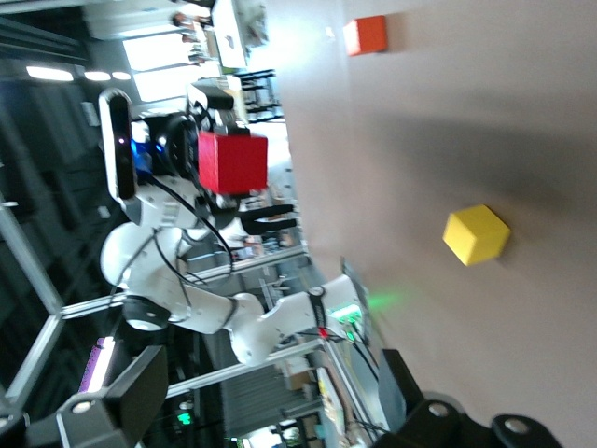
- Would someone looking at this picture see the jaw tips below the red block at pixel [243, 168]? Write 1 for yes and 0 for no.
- 1.
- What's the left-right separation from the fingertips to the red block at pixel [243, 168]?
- 0.039 metres left.
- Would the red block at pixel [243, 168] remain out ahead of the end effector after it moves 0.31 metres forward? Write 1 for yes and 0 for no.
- 0
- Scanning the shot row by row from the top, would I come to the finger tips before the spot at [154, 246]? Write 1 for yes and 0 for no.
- 0.
